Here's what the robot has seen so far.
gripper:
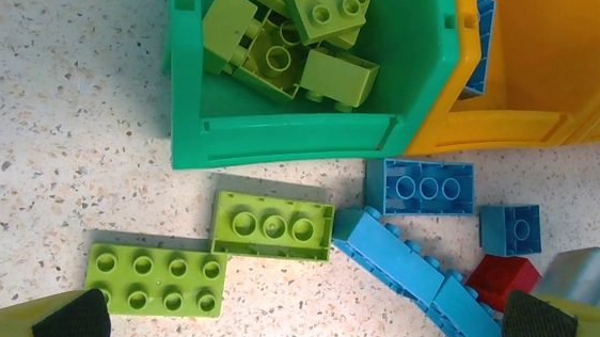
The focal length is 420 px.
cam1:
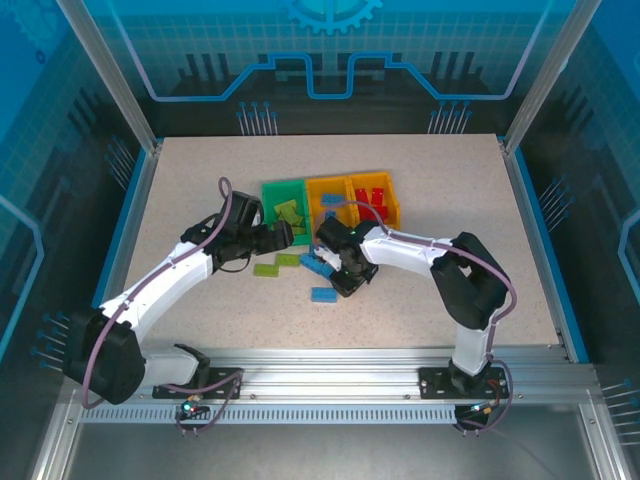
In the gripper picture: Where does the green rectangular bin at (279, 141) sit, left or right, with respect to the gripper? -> left
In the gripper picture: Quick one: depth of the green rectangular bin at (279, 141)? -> about 193 mm
